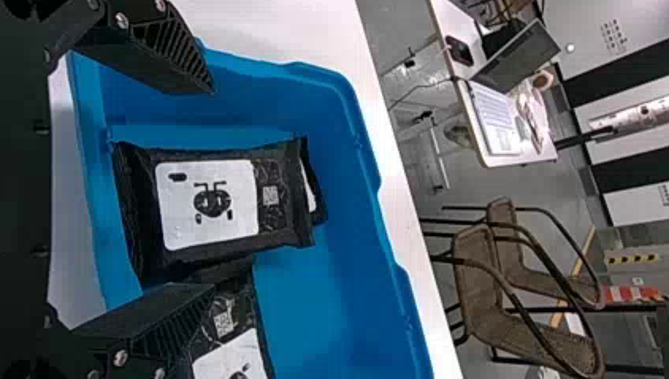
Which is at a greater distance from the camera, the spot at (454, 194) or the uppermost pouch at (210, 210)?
The spot at (454, 194).
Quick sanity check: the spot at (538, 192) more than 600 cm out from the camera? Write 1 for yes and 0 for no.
0
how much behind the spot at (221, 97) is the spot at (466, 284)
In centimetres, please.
Around 103 cm.
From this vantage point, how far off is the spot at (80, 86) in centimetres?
Around 18 cm.
